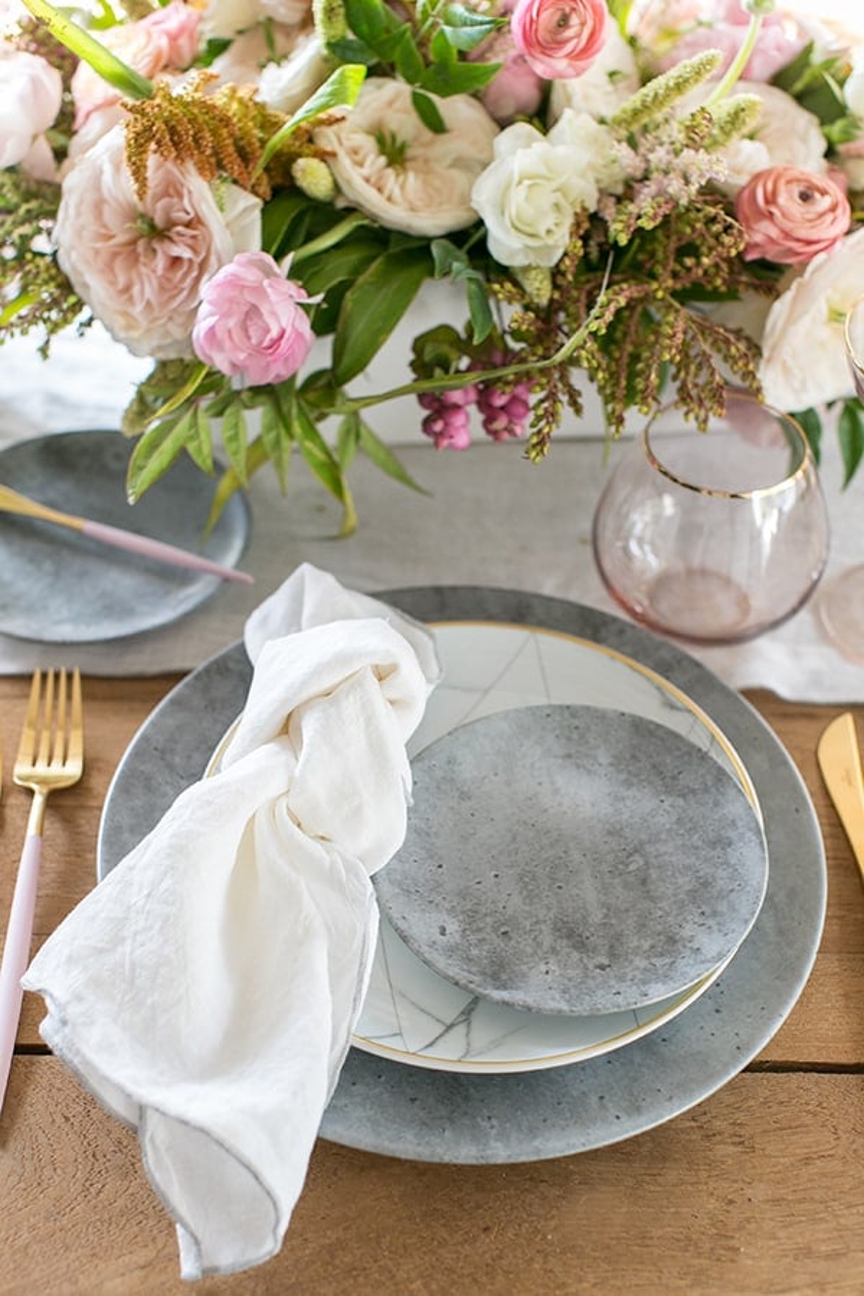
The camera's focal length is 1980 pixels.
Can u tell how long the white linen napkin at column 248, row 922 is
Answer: ~28.9 cm
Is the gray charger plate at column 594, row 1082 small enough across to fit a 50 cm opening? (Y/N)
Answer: Y
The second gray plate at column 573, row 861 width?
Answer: ~17.1 cm
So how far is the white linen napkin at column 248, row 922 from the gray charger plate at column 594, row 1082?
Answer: ~16.7 cm
